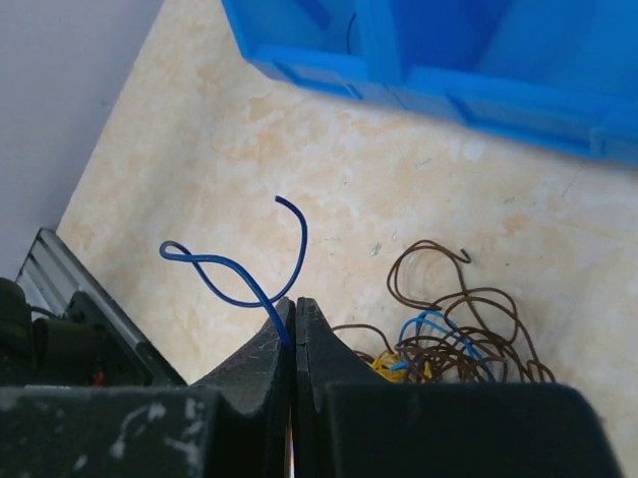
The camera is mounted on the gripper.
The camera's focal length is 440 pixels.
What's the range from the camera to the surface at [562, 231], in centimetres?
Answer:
Approx. 22.5 cm.
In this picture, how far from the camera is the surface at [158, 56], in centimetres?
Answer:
Approx. 58.3 cm.
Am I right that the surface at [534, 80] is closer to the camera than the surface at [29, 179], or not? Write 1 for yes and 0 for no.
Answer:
1
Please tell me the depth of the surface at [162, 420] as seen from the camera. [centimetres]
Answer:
Approx. 3.1 cm.
